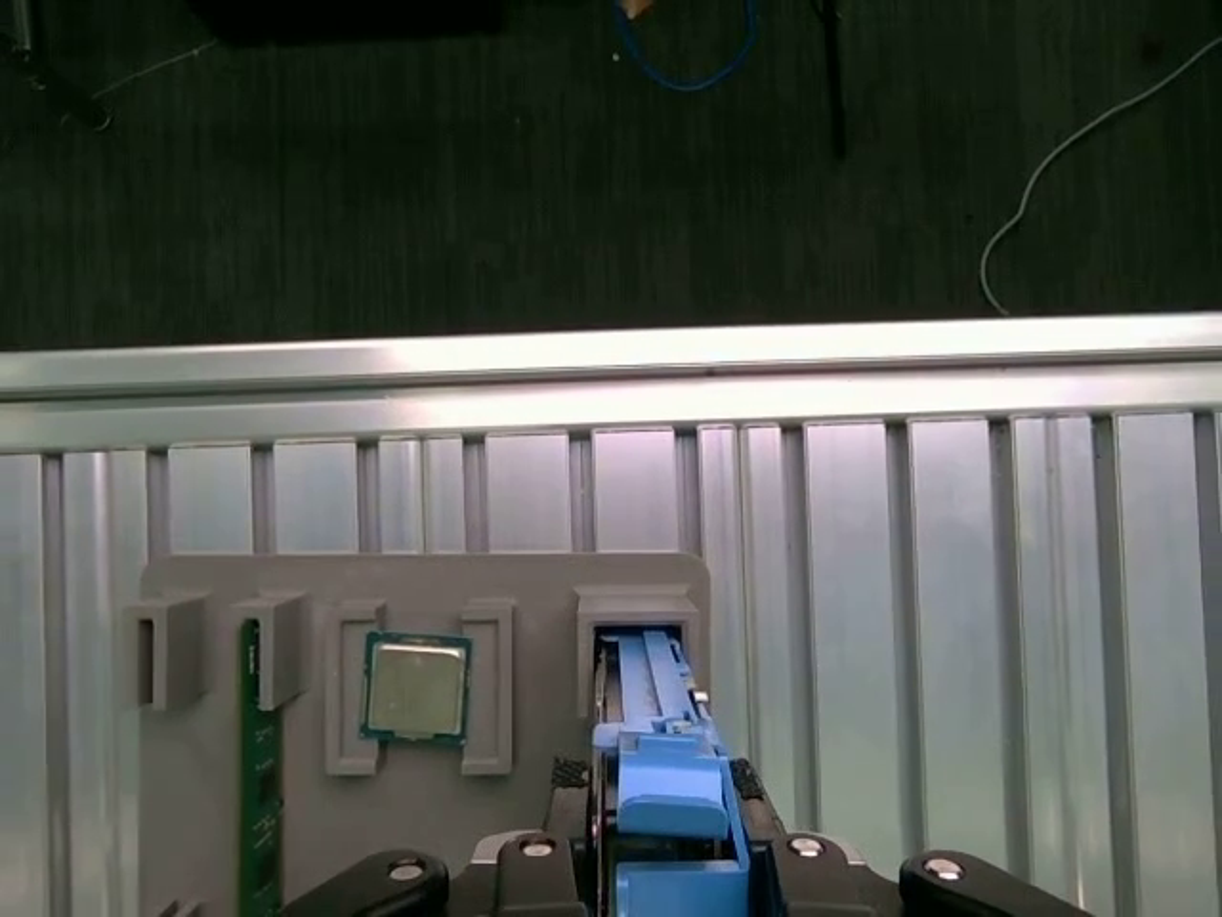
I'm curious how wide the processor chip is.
roughly 36 millimeters
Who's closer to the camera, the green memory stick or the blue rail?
the blue rail
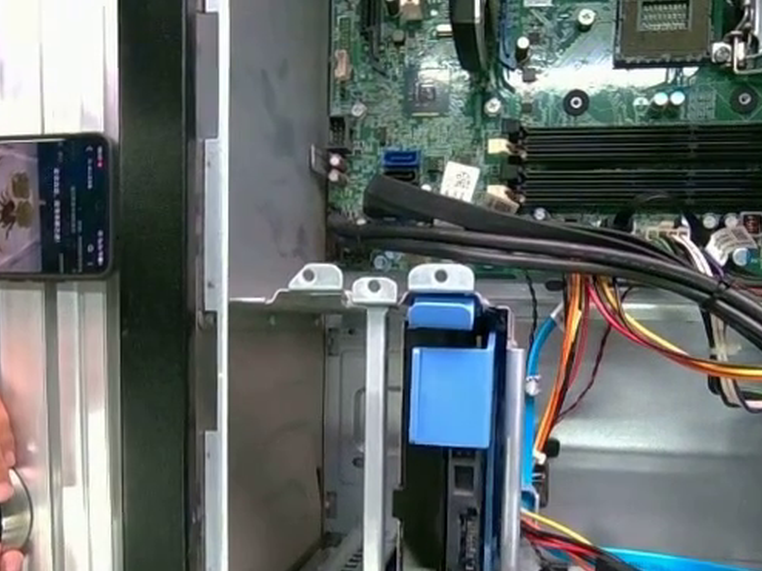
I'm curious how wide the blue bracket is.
roughly 22 millimeters
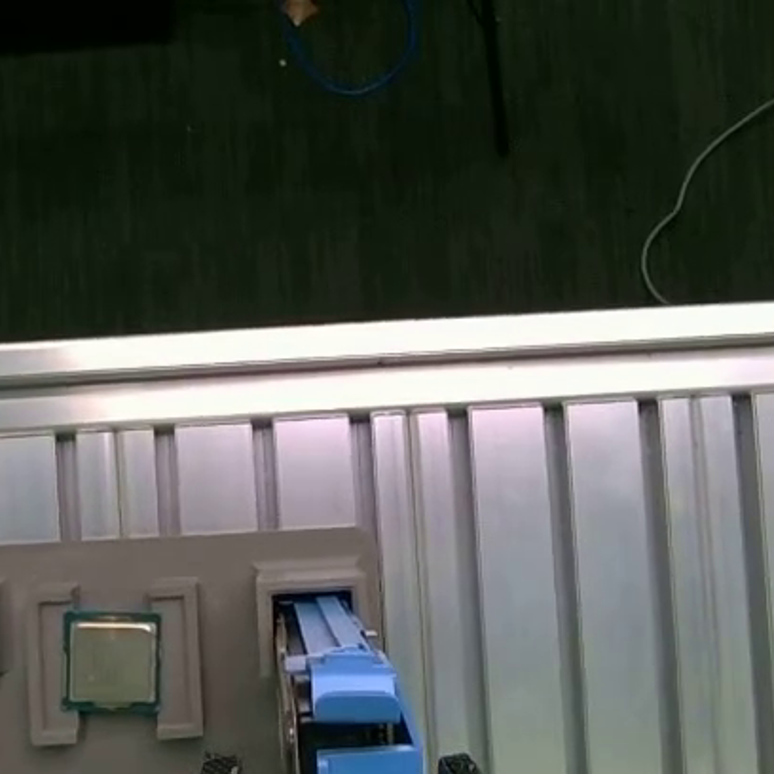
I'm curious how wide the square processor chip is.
roughly 35 millimeters
